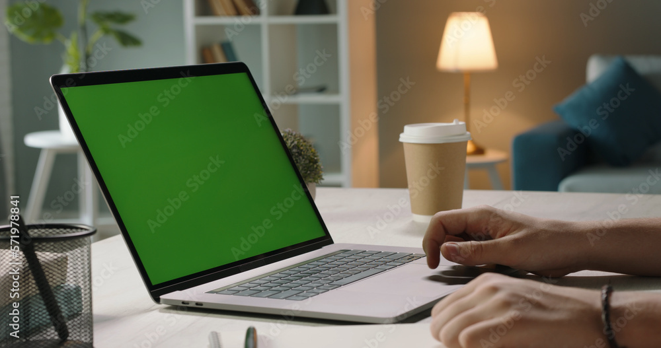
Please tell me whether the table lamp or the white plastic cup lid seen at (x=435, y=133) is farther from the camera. Measured from the camera, the farther of the table lamp and the white plastic cup lid seen at (x=435, y=133) is the table lamp.
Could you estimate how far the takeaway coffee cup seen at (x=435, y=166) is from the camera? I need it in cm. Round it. Looking through the camera, the takeaway coffee cup seen at (x=435, y=166) is about 138 cm away.
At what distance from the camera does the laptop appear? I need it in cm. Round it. The camera is separated from the laptop by 117 cm.
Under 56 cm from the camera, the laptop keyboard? no
